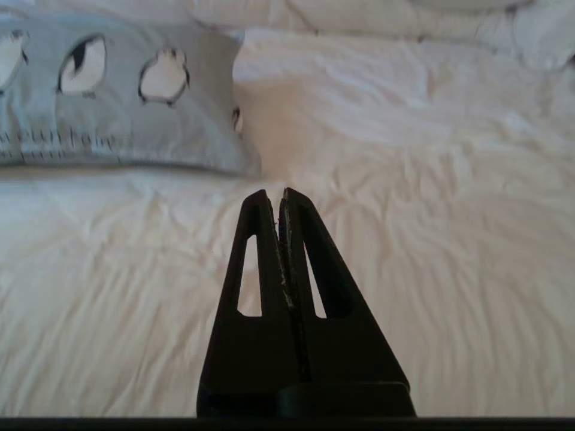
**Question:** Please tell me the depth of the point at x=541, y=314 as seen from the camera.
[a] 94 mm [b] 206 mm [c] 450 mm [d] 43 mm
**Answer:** [c] 450 mm

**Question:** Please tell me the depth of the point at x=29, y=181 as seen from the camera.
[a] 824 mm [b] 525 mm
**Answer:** [b] 525 mm

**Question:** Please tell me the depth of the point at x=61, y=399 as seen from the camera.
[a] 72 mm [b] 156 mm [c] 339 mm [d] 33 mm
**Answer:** [c] 339 mm

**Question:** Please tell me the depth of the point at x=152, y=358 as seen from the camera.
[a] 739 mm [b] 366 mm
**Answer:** [b] 366 mm

